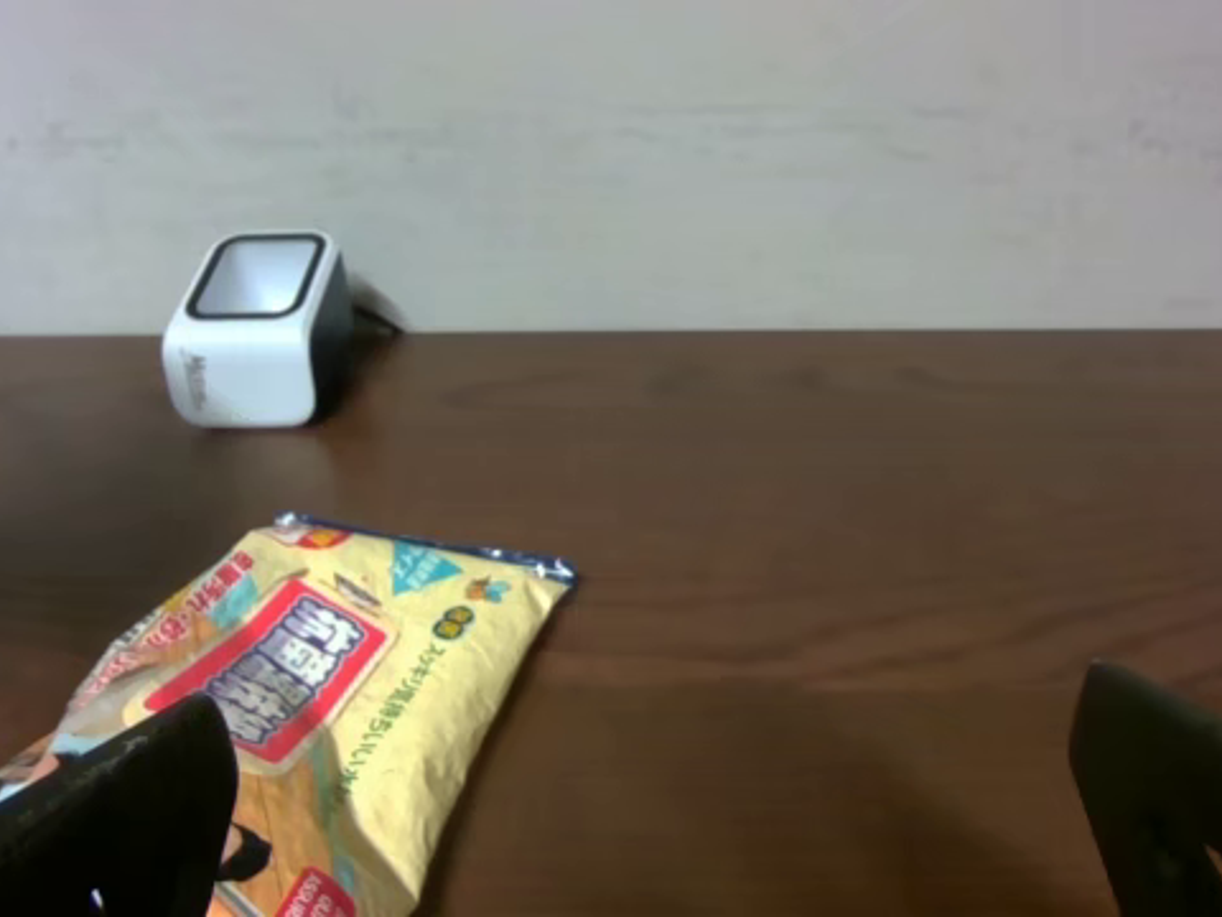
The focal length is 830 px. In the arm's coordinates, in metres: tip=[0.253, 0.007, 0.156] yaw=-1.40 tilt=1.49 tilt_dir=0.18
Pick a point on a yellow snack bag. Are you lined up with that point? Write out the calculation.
Yellow snack bag: at (347, 635)
Spot straight below the gripper: below the image
Offset right in the image: about -0.104 m
Offset up in the image: about 0.156 m
Image right, in the arm's axes = (cos(yaw), sin(yaw)) = (cos(-1.40), sin(-1.40)) = (0.170, -0.985)
Image up, in the arm's axes = (-sin(yaw), cos(yaw)) = (0.985, 0.170)
Move = offset right * image right + offset up * image up = -0.104 * (0.170, -0.985) + 0.156 * (0.985, 0.170) = (0.136, 0.129) m
Target = tip + move = (0.253, 0.007) + (0.136, 0.129) = (0.389, 0.136) m
Length of the move = sqrt(0.136^2 + 0.129^2) = 0.187 m
Lined up (within 0.02 m)? 0.187 >= 0.02, so no
